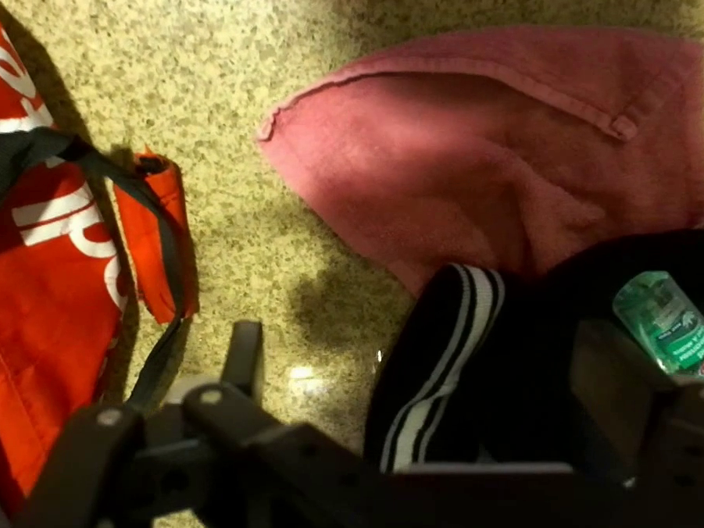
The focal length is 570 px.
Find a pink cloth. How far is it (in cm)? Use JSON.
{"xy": [495, 147], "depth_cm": 33.9}
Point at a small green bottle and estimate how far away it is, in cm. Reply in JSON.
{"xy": [676, 337], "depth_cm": 35.0}
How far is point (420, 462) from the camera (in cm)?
42.3
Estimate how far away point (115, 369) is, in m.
0.425
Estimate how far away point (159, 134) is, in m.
0.357
